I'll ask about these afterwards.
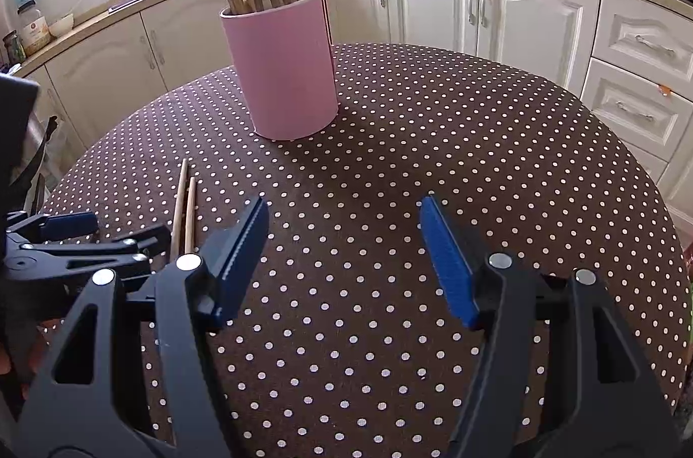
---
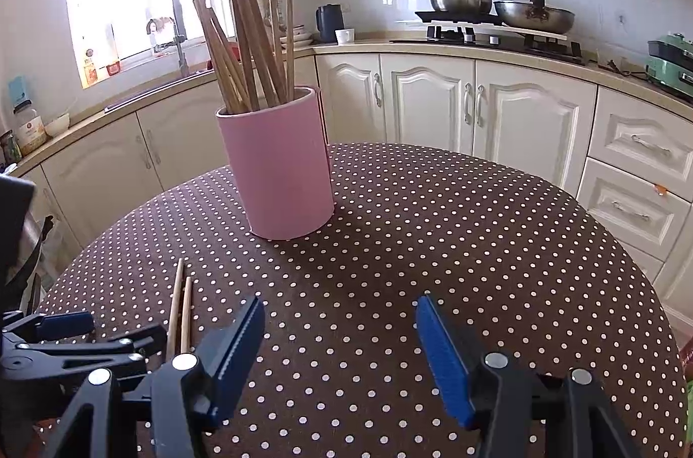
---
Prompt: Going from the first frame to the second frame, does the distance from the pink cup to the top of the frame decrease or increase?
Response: increase

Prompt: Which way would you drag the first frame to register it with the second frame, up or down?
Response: down

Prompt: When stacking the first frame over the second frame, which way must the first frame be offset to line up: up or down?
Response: down

